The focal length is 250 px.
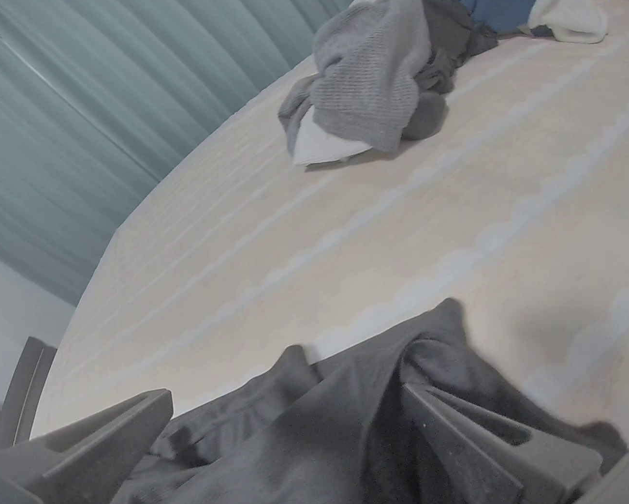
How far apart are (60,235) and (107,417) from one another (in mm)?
2155

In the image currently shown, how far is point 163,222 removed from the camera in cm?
53.3

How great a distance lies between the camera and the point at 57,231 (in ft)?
4.08

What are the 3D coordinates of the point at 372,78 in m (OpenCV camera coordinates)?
(0.049, -0.137, 0.179)

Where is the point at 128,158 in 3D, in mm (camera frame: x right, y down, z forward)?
(-1060, -568, 1178)

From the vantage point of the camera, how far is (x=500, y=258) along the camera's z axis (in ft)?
0.40

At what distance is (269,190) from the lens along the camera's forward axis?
1.009 feet

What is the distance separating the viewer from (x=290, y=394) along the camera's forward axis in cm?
12.3

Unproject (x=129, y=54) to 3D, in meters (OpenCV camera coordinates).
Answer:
(-0.879, -1.014, 0.853)

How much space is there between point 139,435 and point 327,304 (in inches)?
4.98

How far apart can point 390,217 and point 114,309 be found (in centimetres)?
52.7

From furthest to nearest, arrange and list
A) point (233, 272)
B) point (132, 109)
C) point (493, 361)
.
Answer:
point (132, 109) > point (233, 272) > point (493, 361)

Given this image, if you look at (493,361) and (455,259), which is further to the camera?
(455,259)

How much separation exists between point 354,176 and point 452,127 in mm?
100

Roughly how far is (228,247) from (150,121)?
4.395 feet

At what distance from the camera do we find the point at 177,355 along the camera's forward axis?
21.3 centimetres

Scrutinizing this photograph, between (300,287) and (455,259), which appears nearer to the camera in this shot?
(455,259)

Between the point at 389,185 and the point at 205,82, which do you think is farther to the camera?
the point at 205,82

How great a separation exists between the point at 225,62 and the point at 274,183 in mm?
1215

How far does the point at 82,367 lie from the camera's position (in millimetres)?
349

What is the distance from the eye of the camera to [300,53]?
1.13 meters

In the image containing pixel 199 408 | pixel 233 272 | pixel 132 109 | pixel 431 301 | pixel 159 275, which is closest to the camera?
pixel 431 301

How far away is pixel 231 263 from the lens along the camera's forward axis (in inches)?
10.04
